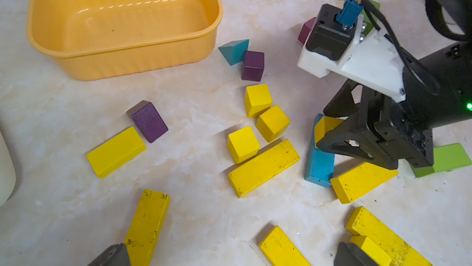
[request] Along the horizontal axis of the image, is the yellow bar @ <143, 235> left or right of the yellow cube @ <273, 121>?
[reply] left
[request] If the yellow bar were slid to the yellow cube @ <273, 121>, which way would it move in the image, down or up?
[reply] up
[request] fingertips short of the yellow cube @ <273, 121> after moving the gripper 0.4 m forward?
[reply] No.
